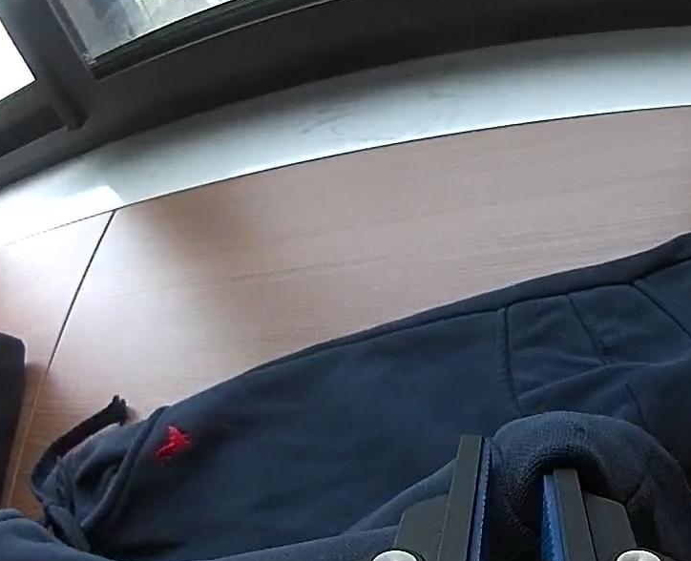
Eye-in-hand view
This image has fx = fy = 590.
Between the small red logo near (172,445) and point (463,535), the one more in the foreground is point (463,535).
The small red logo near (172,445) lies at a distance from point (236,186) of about 245 millimetres.
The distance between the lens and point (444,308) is 306 millimetres.
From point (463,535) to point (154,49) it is 585 millimetres.
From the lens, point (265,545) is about 265 millimetres away.
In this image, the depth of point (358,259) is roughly 382 millimetres.
